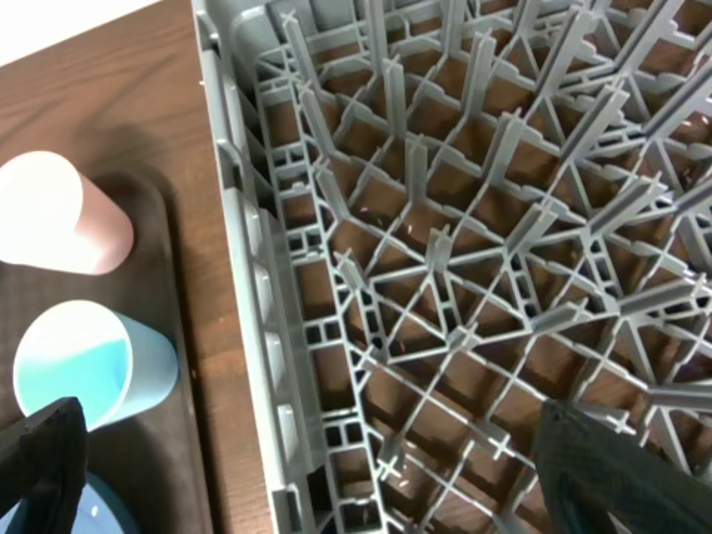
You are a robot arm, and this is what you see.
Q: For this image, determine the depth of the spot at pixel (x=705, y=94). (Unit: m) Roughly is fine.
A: Approximately 0.28m.
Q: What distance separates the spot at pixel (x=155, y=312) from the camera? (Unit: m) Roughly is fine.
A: I'd say 0.35m.
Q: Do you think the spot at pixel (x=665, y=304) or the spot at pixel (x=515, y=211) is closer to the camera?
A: The spot at pixel (x=665, y=304) is closest.
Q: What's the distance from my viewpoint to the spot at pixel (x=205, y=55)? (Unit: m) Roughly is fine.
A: The spot at pixel (x=205, y=55) sits about 0.29m away.
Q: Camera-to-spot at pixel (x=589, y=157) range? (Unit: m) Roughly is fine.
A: Roughly 0.33m.
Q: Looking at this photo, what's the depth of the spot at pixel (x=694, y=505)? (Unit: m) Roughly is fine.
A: Approximately 0.06m.
